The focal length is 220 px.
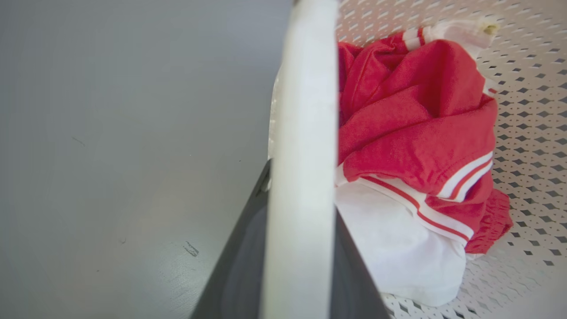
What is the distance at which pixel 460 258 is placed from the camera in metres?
0.15

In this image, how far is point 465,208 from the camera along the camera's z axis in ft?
0.49
